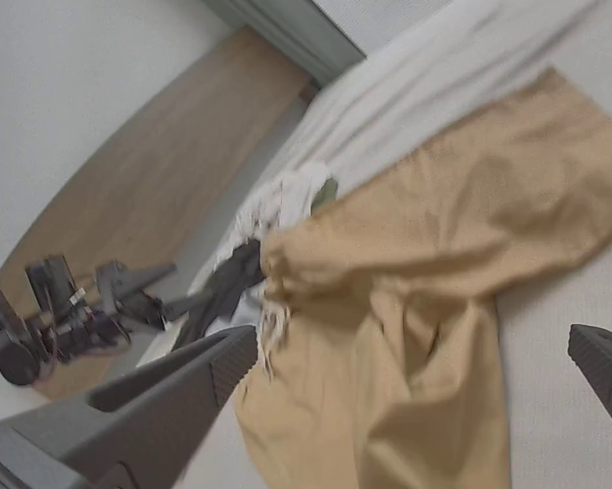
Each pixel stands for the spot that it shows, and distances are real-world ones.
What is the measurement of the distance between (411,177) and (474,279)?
204 mm

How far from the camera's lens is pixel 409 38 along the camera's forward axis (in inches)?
34.56

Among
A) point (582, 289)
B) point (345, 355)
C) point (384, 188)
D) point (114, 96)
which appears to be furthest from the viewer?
point (114, 96)

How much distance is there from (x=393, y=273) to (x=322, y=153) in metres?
0.579

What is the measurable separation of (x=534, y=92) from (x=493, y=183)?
14.2 cm

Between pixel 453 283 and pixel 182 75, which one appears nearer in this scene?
pixel 453 283

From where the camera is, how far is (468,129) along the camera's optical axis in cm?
34.9

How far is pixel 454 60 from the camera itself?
1.622ft

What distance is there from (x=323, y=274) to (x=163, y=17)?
144.4 centimetres

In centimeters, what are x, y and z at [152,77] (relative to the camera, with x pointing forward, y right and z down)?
(118.0, -61.3, -58.1)

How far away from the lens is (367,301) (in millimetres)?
291

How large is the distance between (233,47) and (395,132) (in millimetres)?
1083

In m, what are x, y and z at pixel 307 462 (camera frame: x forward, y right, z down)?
(0.291, -0.009, 0.194)

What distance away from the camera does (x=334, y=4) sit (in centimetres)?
117.3

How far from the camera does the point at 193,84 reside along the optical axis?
118.7 centimetres

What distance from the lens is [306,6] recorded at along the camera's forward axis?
115.7cm

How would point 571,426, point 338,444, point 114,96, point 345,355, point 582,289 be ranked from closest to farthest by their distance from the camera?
point 571,426 → point 582,289 → point 338,444 → point 345,355 → point 114,96

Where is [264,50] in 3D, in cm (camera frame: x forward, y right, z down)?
(134.8, -22.1, -81.9)

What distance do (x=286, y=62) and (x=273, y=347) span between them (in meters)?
1.329

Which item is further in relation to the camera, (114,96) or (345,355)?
(114,96)

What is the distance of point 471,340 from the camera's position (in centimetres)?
17.8

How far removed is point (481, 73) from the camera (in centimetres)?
39.2
